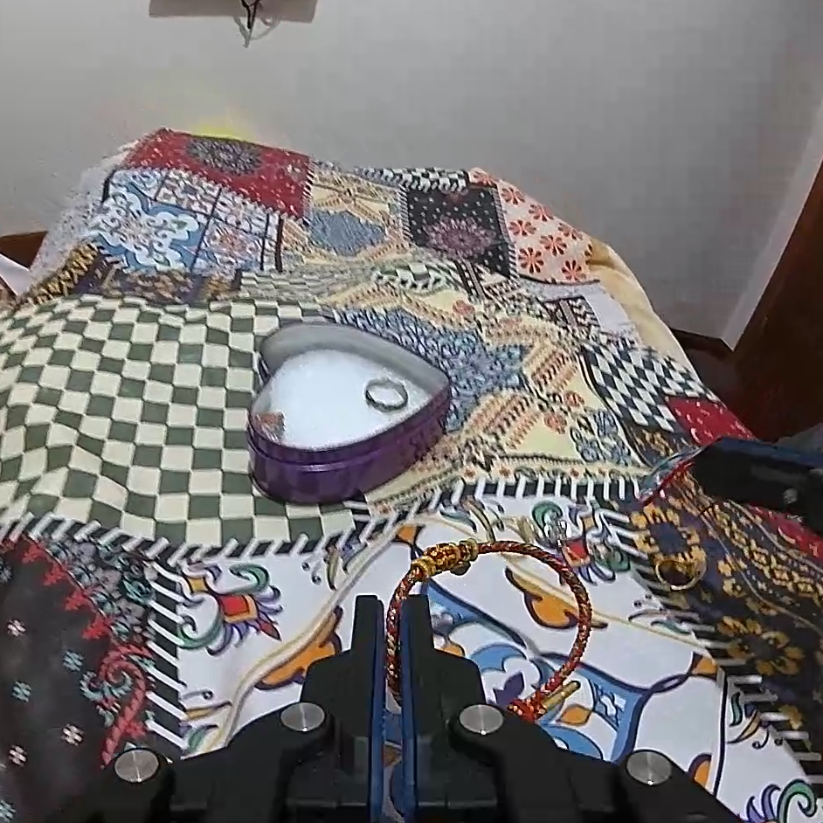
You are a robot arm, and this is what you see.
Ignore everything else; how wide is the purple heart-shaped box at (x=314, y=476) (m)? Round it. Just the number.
0.09
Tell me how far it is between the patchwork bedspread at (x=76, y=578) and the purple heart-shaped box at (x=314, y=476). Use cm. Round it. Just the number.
11
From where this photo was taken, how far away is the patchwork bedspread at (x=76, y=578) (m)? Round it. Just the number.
0.17
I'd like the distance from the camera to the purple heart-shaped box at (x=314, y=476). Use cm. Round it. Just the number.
23
